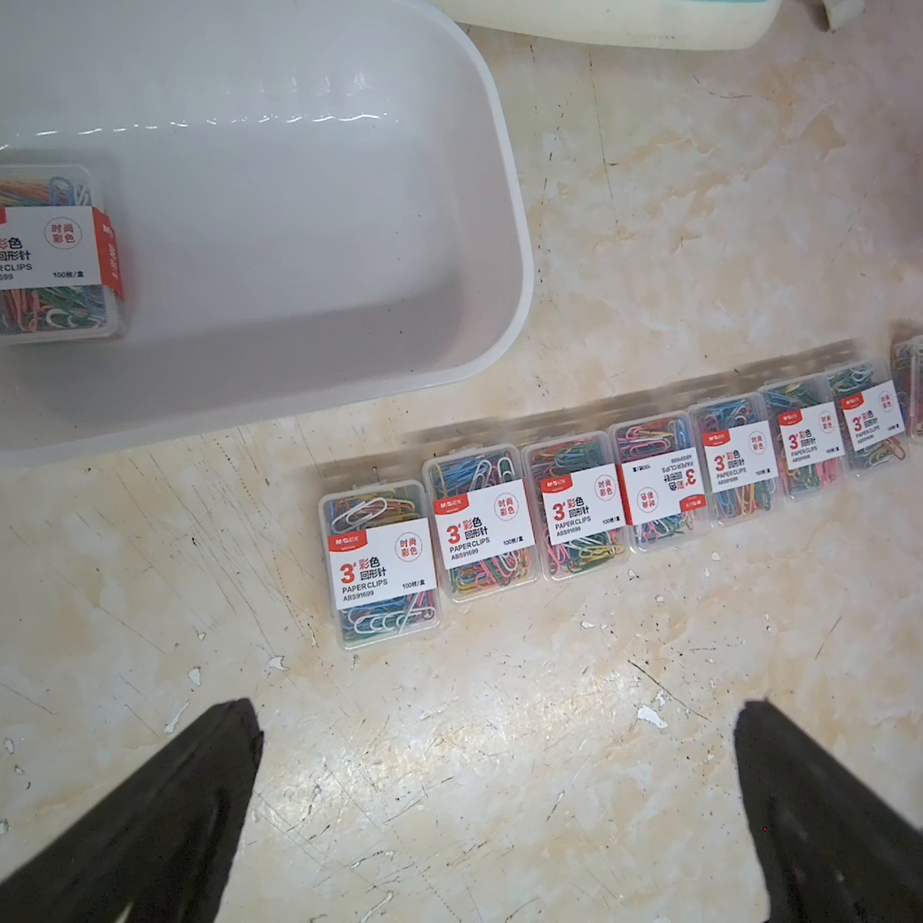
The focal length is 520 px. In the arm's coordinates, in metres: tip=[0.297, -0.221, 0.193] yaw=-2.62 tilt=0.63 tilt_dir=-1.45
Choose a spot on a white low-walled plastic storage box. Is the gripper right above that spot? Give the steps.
White low-walled plastic storage box: at (291, 142)
Going straight down, the gripper lands at: (395, 596)
Offset right in the image ≈ -0.054 m
Offset up in the image ≈ 0.213 m
Image right, in the arm's axes = (cos(yaw), sin(yaw)) = (cos(-2.62), sin(-2.62)) = (-0.867, -0.498)
Image up, in the arm's axes = (-sin(yaw), cos(yaw)) = (0.498, -0.867)
Move = offset right * image right + offset up * image up = -0.054 * (-0.867, -0.498) + 0.213 * (0.498, -0.867) = (0.153, -0.158) m
Target = tip + move = (0.297, -0.221) + (0.153, -0.158) = (0.450, -0.379) m
Distance to move = sqrt(0.153^2 + (-0.158)^2) = 0.220 m
Lined up (within 0.02 m)? 0.220 >= 0.02, so no
